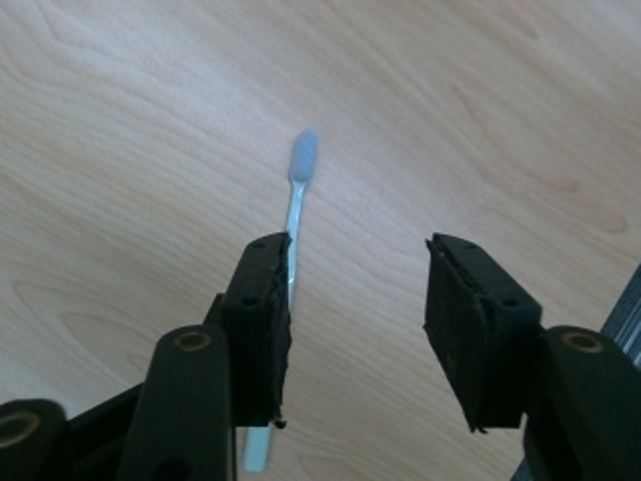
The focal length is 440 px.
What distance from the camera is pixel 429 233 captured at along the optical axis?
9.99 inches

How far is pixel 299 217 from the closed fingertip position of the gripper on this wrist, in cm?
13.4

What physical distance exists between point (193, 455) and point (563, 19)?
0.314 m

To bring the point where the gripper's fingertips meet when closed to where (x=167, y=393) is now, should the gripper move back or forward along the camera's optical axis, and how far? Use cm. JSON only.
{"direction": "back", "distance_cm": 5.4}

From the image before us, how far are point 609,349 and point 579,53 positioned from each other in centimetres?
26.6

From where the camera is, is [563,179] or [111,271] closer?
[111,271]

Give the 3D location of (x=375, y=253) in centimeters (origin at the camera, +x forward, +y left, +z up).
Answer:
(24.9, -3.1, -0.8)

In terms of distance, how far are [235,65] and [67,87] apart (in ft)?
0.287

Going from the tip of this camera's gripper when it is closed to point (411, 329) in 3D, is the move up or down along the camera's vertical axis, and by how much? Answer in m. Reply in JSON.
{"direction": "down", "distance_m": 0.043}

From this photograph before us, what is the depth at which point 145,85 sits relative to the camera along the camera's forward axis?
0.230m

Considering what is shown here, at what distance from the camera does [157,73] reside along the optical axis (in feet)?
0.756

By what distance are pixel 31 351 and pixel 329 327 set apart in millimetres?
156

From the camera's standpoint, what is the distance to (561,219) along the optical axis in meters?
0.266

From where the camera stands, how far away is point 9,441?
0.172 ft

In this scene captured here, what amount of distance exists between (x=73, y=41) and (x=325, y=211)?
0.159 metres

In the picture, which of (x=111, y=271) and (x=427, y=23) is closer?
(x=111, y=271)

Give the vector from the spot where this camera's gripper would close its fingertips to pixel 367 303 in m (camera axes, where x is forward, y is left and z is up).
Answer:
(0.136, -0.018, -0.028)

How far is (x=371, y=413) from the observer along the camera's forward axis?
0.819 ft

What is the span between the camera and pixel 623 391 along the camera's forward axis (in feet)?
0.190

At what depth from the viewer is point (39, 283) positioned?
0.223m

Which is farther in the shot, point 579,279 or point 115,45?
point 579,279

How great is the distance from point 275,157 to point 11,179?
0.136 meters

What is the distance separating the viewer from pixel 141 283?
0.755 feet

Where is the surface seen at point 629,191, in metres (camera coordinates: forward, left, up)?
(0.273, -0.196, 0.031)

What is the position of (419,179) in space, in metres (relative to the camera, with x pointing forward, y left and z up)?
(0.252, -0.057, 0.035)
